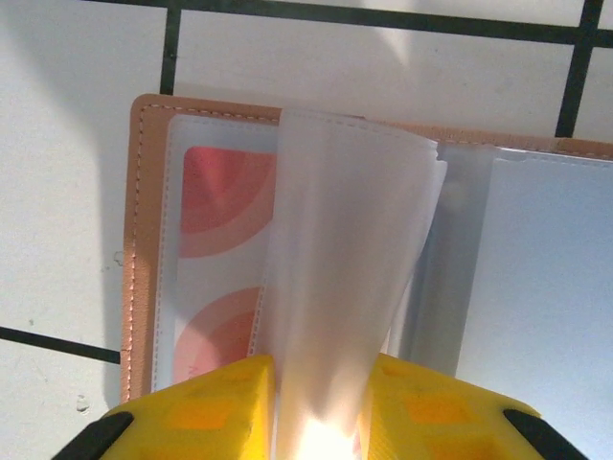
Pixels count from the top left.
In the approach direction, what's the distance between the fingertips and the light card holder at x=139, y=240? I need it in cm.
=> 2.4 cm.
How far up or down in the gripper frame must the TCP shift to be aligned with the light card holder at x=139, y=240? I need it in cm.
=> Up: 2.5 cm.
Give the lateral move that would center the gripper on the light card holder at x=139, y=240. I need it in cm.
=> Left: 4.8 cm.
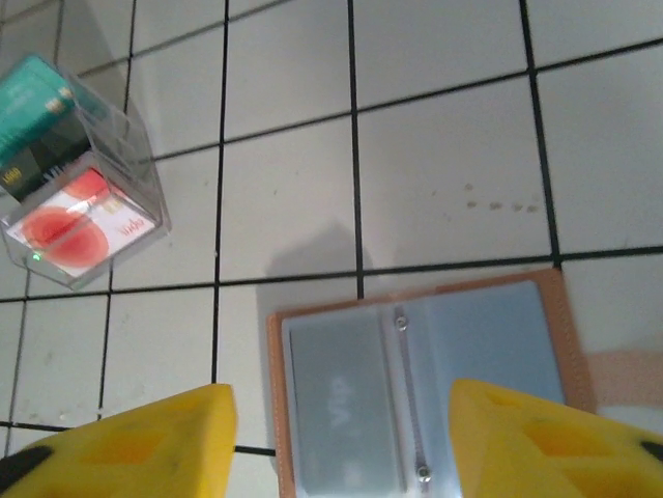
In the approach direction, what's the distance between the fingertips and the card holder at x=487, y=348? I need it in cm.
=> 8.8 cm.
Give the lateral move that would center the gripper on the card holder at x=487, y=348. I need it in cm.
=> Right: 7.3 cm.
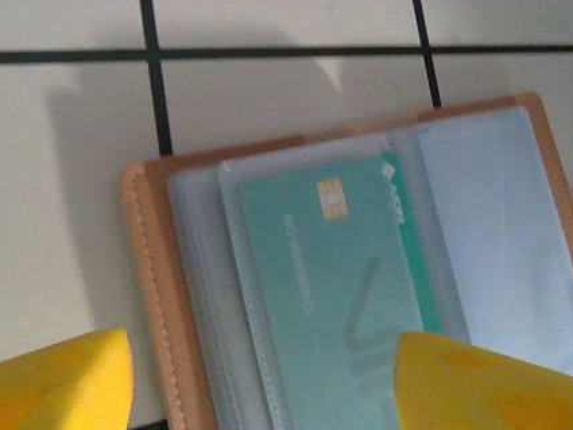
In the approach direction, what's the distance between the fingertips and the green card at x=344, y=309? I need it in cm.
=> 4.9 cm.
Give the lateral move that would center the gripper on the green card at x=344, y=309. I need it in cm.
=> Right: 2.4 cm.
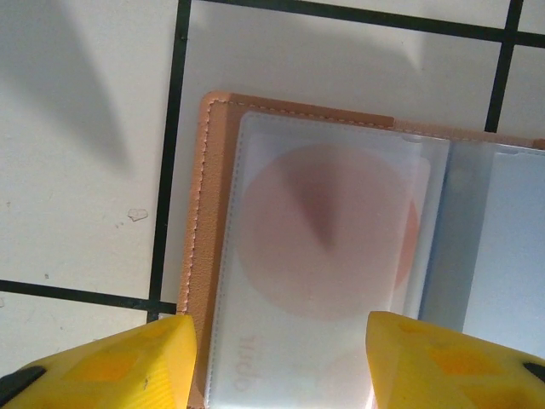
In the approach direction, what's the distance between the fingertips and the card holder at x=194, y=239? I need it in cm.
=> 2.4 cm.
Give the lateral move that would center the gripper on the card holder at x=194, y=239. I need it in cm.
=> Left: 2.7 cm.
